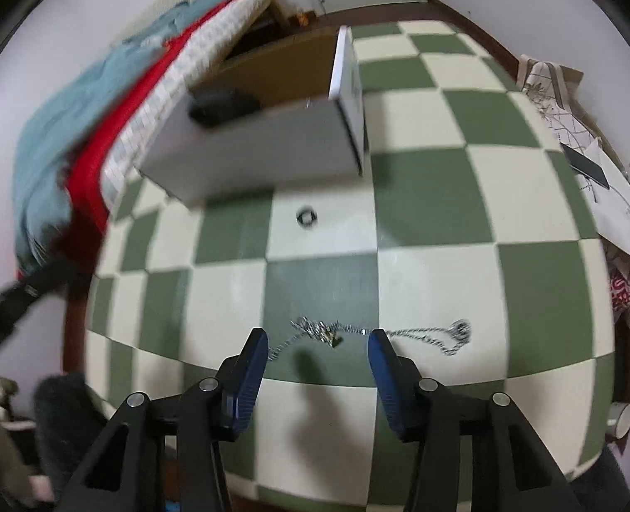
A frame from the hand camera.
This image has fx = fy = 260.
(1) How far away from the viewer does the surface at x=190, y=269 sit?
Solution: About 7.9 inches
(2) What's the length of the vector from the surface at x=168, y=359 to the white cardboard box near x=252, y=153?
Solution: About 7.0 inches
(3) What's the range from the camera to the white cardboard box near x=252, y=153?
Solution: About 6.3 inches
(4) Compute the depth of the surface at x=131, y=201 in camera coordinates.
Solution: About 11.6 inches
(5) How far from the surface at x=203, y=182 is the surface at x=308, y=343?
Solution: About 6.0 inches
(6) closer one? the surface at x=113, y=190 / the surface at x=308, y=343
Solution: The surface at x=308, y=343
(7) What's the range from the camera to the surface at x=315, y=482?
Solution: About 4.4 inches
